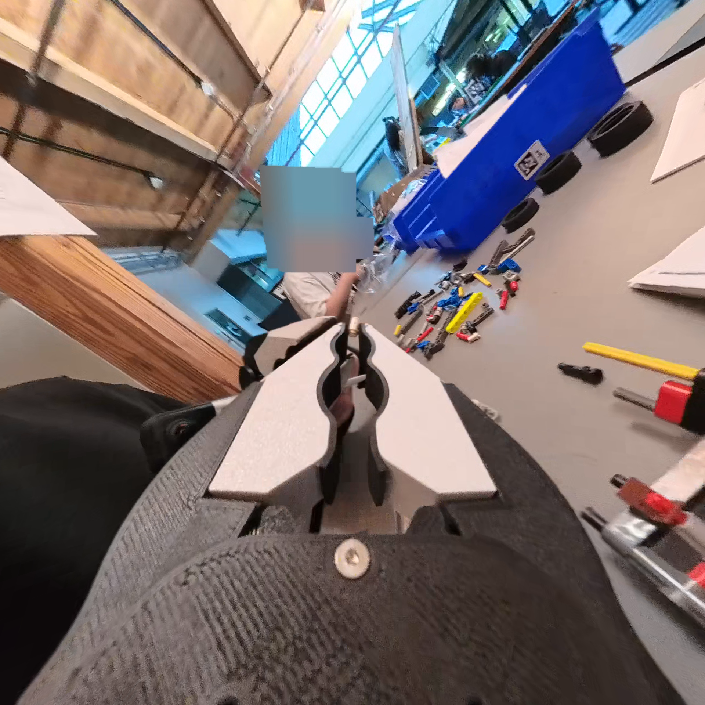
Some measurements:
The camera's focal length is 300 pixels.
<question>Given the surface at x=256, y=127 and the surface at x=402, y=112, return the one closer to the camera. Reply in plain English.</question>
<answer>Looks like the surface at x=402, y=112.</answer>
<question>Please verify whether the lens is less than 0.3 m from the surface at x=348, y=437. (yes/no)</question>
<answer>No.</answer>
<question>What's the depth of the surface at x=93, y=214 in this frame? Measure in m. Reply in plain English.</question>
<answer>Around 3.30 m.</answer>
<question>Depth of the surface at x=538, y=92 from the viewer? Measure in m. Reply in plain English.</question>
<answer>It's 0.38 m away.</answer>
